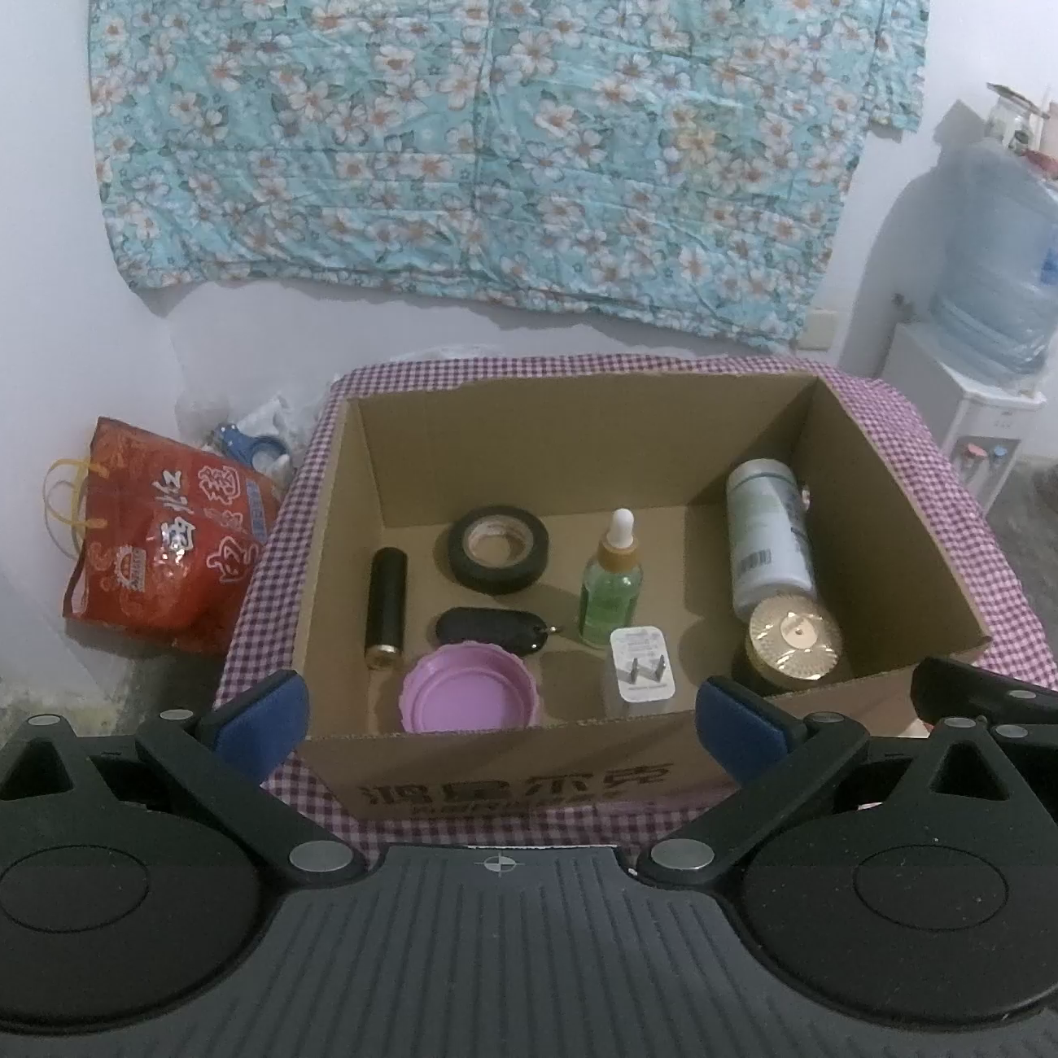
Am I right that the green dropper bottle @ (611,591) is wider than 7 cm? No.
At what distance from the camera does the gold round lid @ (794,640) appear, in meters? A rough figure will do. The camera is 0.29 m from the gold round lid @ (794,640).
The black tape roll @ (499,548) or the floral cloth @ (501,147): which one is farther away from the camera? Farther: the floral cloth
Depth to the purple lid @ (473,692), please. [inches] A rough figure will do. 12 in or so.
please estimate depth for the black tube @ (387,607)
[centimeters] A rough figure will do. It's roughly 34 cm from the lens.
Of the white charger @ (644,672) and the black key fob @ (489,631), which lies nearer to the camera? the white charger
